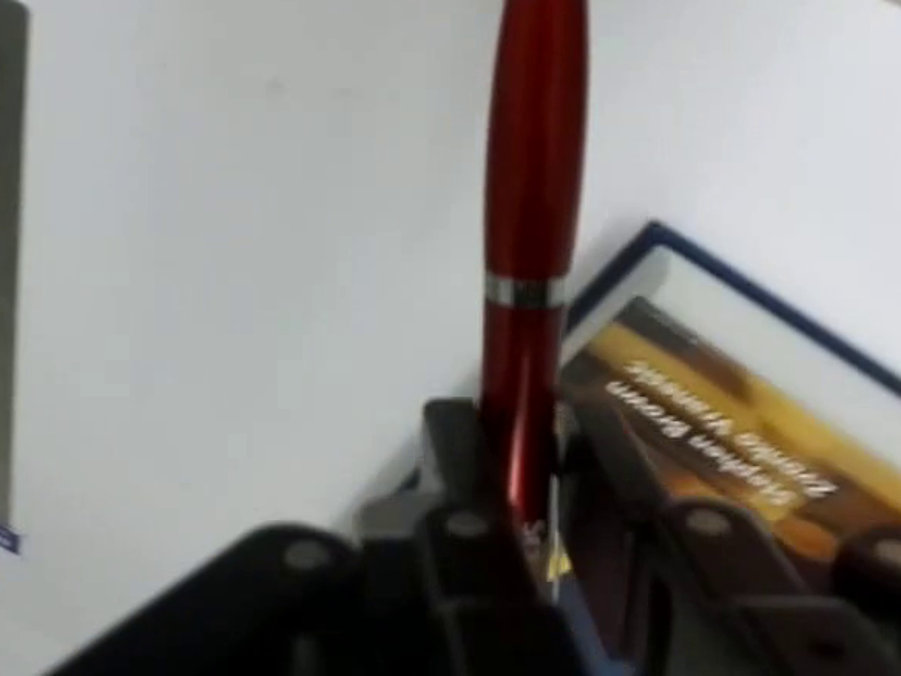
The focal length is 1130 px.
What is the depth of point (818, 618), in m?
0.102
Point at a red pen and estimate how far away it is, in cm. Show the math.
Position in the image: (539, 102)
Endpoints: (487, 194), (579, 201)
Size in pixels = sqrt((579 - 487)**2 + (201 - 194)**2) = 92 px
True size ~ 1.2 cm
Depth = focal length * true size / size in pixels = 1130 * 1.2 / 92 = 14.7 cm
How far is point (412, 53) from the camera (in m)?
0.329
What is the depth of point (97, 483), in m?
0.573
